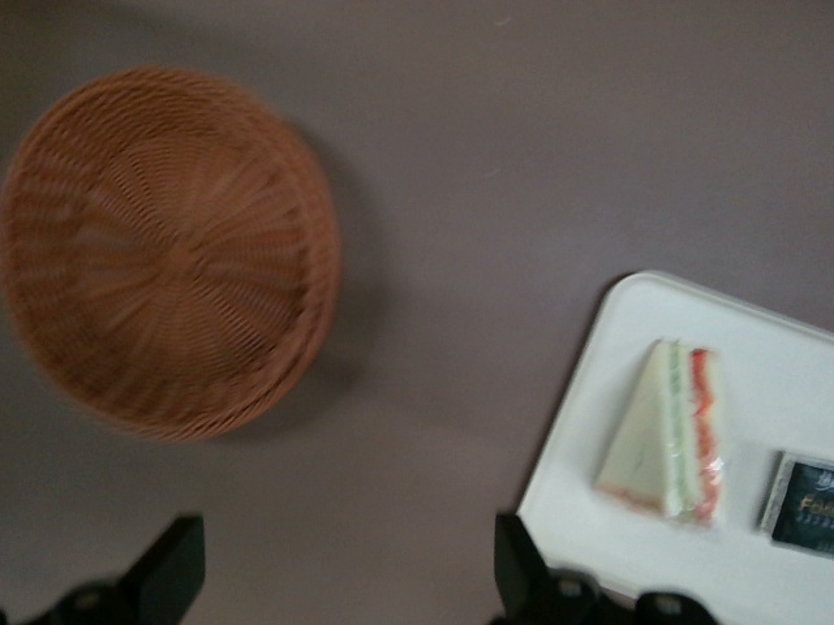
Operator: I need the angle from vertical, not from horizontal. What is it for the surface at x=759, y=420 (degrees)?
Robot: Approx. 90°
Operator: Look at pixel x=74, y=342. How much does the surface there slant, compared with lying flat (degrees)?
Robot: Approx. 49°
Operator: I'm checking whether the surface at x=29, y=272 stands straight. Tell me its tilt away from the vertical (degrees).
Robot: Approx. 35°
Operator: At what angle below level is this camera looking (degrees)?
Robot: Approx. 82°
